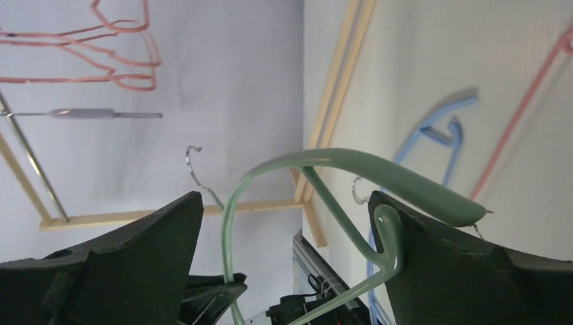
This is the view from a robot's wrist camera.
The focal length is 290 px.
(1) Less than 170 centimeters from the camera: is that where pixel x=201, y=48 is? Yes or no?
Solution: yes
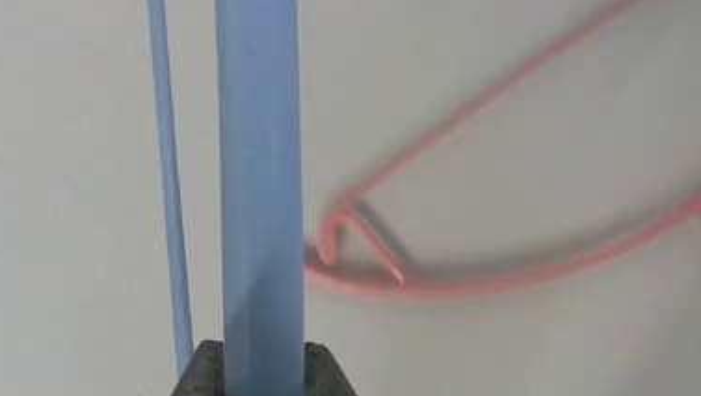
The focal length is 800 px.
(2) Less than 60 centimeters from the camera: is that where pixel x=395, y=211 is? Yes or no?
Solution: yes
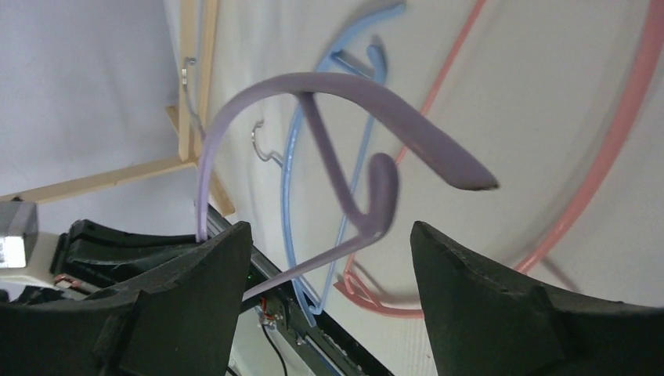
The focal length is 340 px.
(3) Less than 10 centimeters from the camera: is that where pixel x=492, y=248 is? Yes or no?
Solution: no
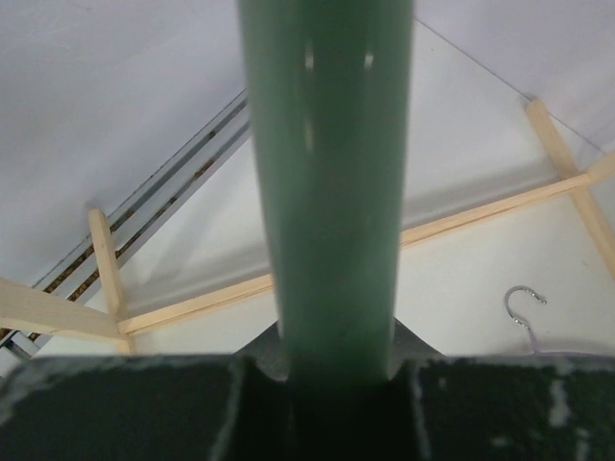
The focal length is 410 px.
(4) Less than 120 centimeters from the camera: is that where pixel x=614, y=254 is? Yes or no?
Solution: yes
